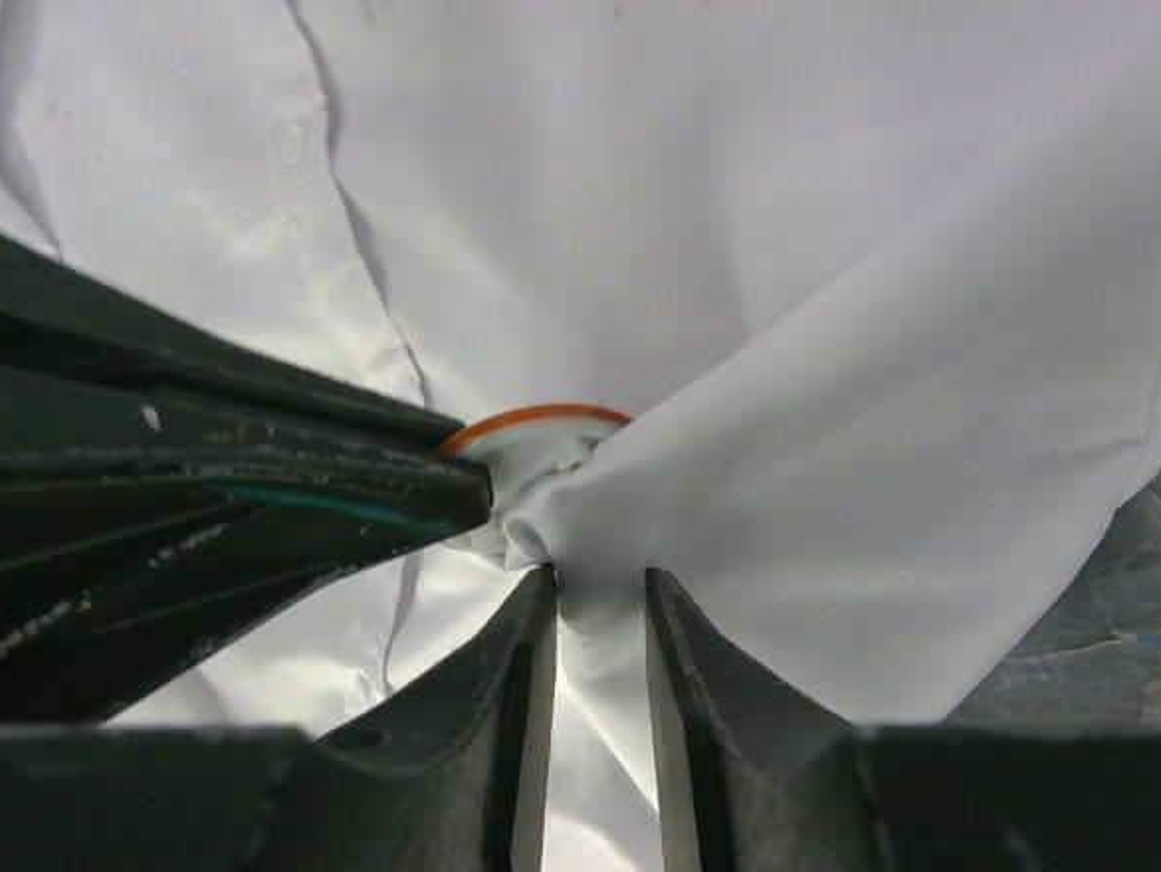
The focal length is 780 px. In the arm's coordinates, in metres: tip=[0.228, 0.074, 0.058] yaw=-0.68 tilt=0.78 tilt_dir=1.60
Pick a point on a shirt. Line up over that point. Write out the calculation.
Shirt: at (833, 238)
Where the gripper would land: (609, 580)
Offset right in the image ≈ 0.027 m
Offset up in the image ≈ 0.063 m
Image right, in the arm's axes = (cos(yaw), sin(yaw)) = (cos(-0.68), sin(-0.68)) = (0.778, -0.629)
Image up, in the arm's axes = (-sin(yaw), cos(yaw)) = (0.629, 0.778)
Move = offset right × image right + offset up × image up = 0.027 × (0.778, -0.629) + 0.063 × (0.629, 0.778) = (0.061, 0.032) m
New position = tip + move = (0.228, 0.074) + (0.061, 0.032) = (0.289, 0.106) m
Distance to move = √(0.061² + 0.032²) = 0.069 m
Lined up to begin with (within 0.02 m)? 0.069 ≥ 0.02, so no
